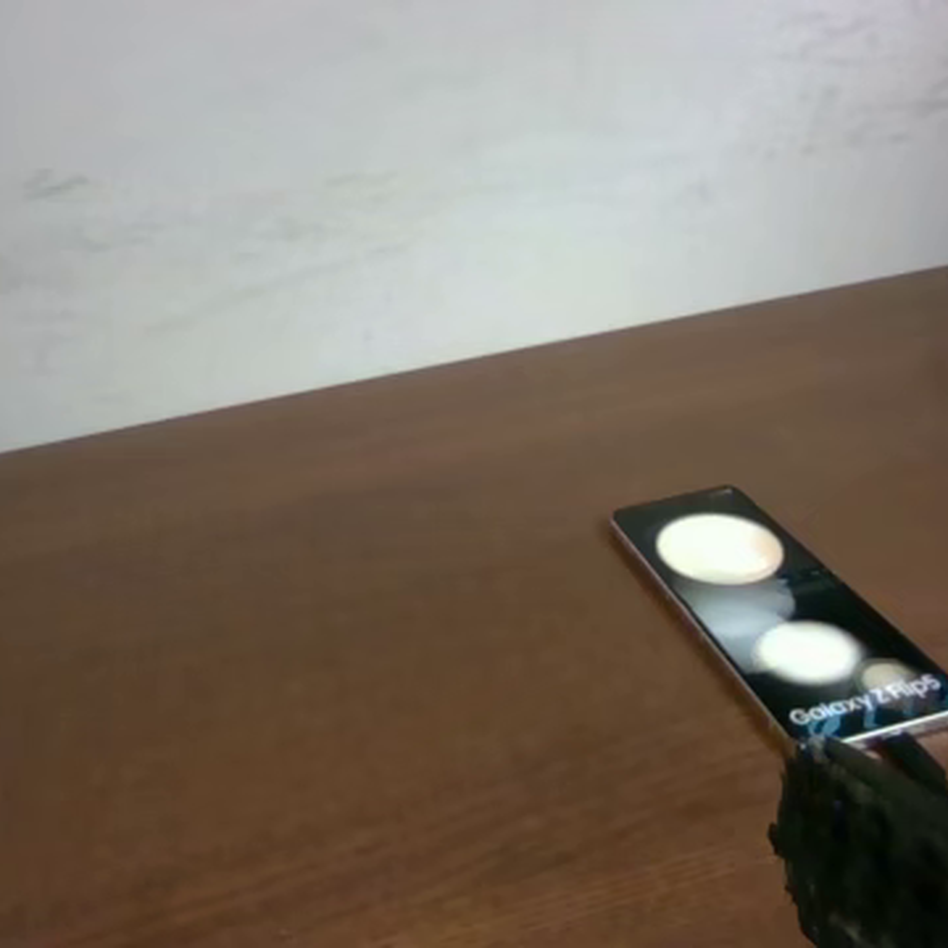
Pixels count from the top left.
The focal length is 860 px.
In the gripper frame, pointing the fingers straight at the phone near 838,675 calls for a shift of 7 in to the right and 6 in down.
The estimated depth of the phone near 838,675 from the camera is 13 in.
